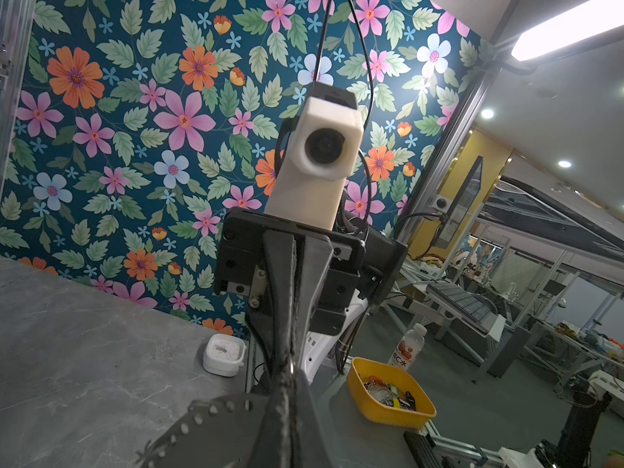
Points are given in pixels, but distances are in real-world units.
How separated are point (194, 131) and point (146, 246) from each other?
32.2 centimetres

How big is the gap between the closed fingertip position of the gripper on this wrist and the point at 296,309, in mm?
42

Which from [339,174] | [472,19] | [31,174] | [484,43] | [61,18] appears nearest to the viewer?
[339,174]

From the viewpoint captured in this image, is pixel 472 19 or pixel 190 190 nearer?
pixel 190 190

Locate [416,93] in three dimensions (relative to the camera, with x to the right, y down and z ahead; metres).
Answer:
(0.268, -0.342, 0.708)

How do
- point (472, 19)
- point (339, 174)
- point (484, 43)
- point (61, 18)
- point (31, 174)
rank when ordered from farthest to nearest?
point (472, 19)
point (484, 43)
point (31, 174)
point (61, 18)
point (339, 174)

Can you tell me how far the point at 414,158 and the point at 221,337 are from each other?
2.238 ft

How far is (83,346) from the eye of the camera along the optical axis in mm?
486

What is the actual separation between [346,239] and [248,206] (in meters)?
0.55

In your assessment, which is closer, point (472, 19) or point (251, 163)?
point (251, 163)

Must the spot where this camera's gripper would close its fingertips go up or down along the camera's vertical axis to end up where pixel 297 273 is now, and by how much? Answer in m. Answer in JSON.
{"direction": "up", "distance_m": 0.030}

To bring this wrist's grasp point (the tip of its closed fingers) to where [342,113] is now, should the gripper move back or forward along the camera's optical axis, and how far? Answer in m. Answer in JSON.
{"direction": "forward", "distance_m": 0.047}

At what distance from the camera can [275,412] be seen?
0.07 meters

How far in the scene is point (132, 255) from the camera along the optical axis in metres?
0.69

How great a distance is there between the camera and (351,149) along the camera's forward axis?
14.5cm

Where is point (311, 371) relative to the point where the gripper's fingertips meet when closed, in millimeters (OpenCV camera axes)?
(4, 175, 368)

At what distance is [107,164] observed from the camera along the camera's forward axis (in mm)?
624

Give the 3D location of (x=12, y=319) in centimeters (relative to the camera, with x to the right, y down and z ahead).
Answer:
(-58.1, 15.5, 46.0)

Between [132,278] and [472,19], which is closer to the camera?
[132,278]

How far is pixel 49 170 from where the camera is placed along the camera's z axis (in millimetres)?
604

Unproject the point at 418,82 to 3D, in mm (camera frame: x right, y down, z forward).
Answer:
(271, -366, 702)

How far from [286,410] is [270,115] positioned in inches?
26.74

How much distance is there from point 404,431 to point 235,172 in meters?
0.78

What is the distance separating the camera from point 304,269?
15.4 centimetres

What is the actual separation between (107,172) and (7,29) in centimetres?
30.7

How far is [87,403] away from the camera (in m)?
0.41

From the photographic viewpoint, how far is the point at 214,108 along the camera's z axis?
63.4 cm
